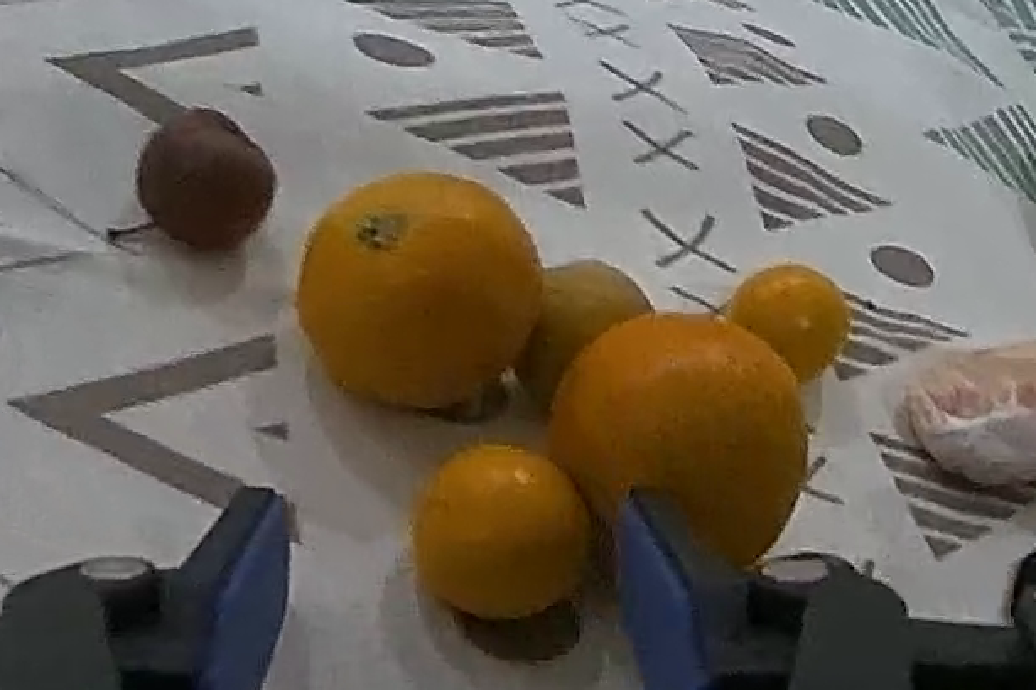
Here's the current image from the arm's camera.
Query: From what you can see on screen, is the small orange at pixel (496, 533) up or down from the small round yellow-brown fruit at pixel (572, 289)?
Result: down
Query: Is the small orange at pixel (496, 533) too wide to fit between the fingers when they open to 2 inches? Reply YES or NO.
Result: NO
